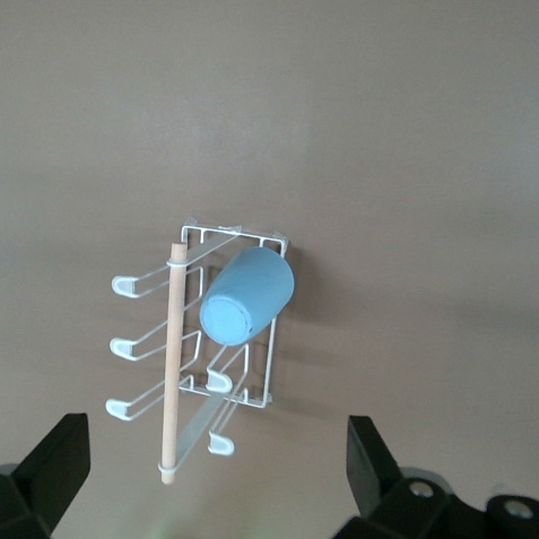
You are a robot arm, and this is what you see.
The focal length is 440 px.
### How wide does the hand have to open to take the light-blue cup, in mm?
68 mm

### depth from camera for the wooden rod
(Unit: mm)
386 mm

